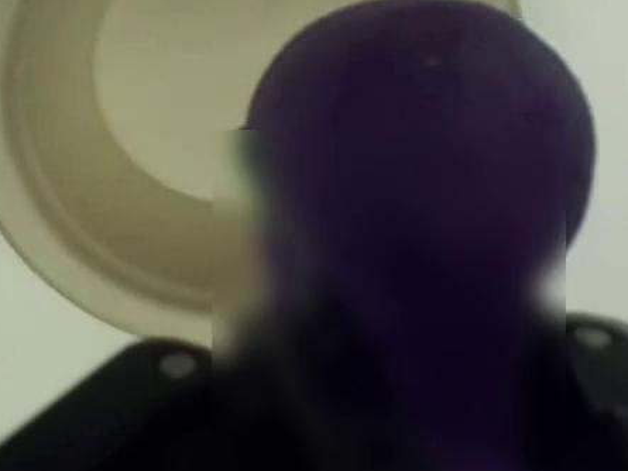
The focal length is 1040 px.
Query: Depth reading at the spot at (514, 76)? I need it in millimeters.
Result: 162
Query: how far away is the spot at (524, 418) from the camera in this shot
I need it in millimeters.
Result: 136
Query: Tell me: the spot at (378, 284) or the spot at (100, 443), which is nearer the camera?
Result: spot at (100, 443)
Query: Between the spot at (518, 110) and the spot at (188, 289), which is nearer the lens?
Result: spot at (518, 110)
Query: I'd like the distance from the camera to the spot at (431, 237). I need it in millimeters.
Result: 154
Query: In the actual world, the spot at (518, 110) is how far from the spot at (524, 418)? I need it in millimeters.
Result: 49
